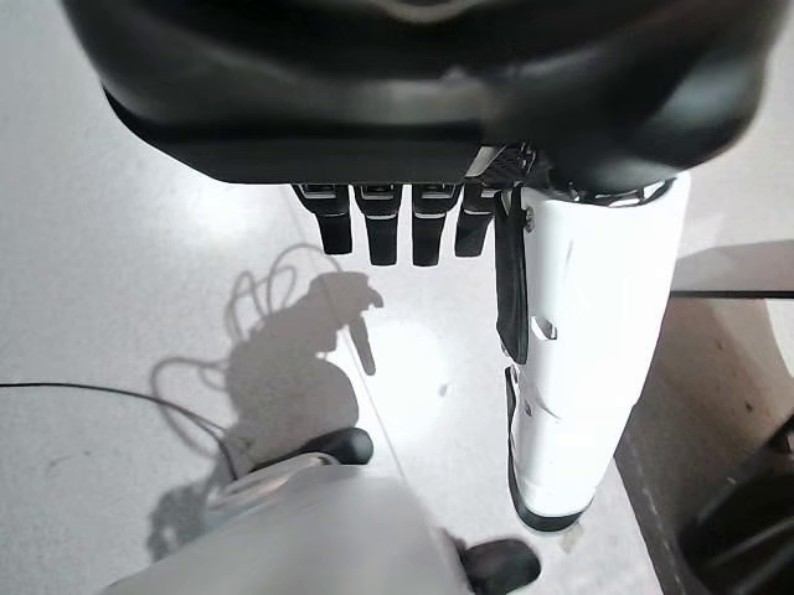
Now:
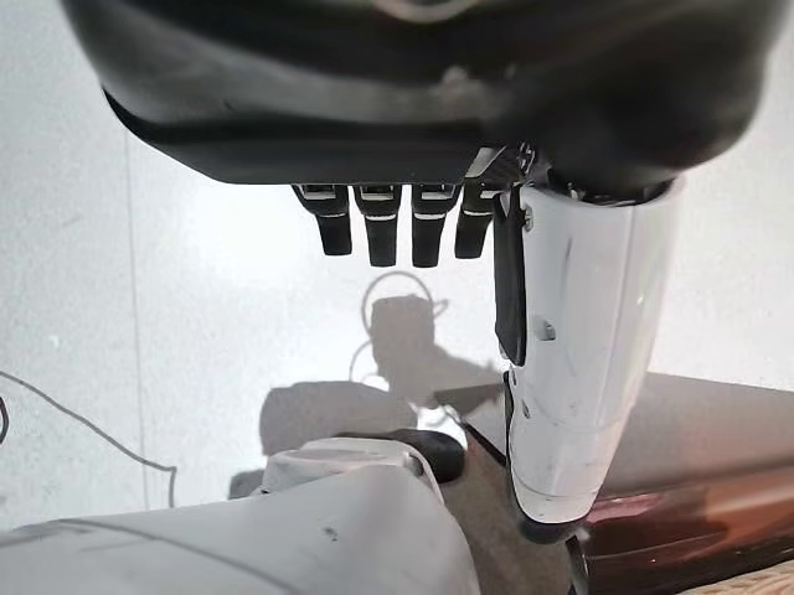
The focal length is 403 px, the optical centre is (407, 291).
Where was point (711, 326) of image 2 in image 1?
[777, 177]
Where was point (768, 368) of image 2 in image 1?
out of view
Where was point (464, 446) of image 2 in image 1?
hidden
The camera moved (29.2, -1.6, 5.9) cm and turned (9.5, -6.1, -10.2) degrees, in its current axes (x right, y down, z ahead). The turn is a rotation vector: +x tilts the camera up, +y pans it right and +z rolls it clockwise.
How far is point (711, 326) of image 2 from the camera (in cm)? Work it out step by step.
In image 1: (777, 177)
Lens distortion: small
With the camera's turn undone = (777, 177) rotated by (-9.5, 6.1, 10.2) degrees = (866, 314)
Parallax in x = 866 - 711 = 155 px
Pixels from centre = 866 - 407 = 459 px
Depth = (focal length * move right - pixels from centre * move ahead) / parallax = (403 * 29.2 - 459 * 5.9) / 155 = (11767.6 - 2708.1) / 155 = 9059.5 / 155 = 58.4 cm
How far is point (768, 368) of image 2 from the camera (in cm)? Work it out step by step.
In image 1: out of view, so can't triangulate
Estimated depth: about 57.2 cm
